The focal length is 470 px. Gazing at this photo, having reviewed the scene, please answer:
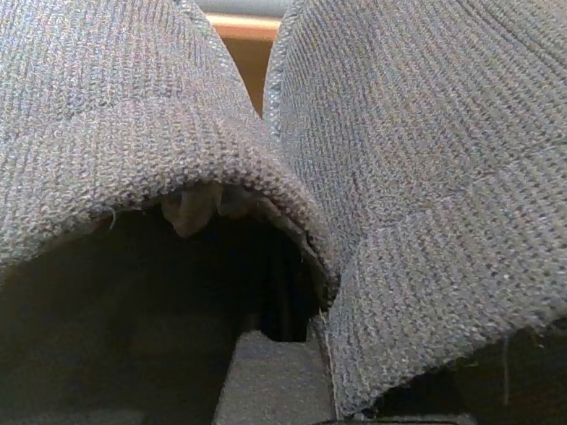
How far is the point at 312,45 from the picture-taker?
0.123 metres

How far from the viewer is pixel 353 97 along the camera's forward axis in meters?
0.105

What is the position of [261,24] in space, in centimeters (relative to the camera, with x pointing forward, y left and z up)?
(64.2, 3.2, 25.9)

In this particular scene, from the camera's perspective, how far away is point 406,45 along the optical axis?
0.330 ft

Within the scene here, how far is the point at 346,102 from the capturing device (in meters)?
0.106

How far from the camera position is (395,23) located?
0.105 metres

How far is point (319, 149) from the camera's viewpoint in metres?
0.107

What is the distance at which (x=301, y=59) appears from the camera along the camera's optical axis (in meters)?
0.125

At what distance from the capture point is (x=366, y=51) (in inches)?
4.22

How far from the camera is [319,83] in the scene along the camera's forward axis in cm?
11.6
